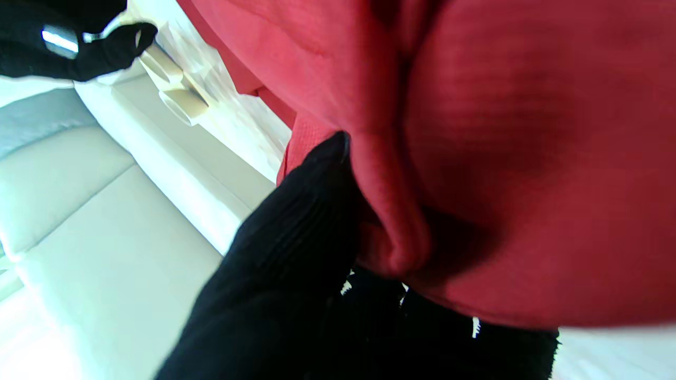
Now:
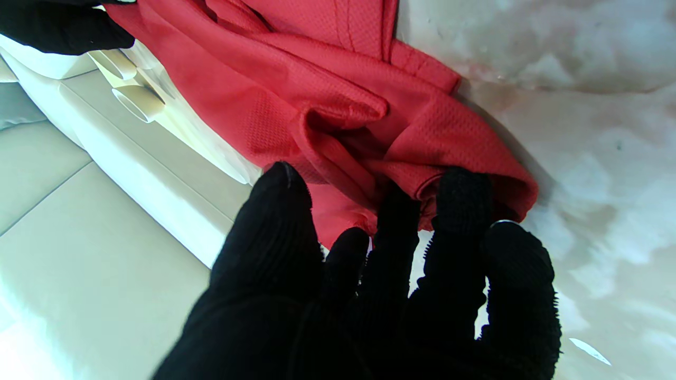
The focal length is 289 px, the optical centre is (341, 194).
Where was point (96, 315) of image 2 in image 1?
[130, 325]
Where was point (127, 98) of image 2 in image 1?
[173, 101]
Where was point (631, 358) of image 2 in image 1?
out of view
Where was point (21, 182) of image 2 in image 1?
[69, 184]
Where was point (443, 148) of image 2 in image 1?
moved
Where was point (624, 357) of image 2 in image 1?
out of view
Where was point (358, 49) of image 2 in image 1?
out of view
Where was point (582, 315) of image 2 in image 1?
out of view
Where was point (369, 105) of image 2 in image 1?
moved
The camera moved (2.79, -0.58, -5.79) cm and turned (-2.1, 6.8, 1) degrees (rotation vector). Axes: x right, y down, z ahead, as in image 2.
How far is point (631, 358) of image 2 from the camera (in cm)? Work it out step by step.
Same point in image 1: out of view, so can't triangulate
Depth ≈ 12.3 cm
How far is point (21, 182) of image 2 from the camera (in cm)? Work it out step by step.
Same point in image 1: (69, 184)
Lens distortion: too large to triangulate
Depth ≈ 50.6 cm
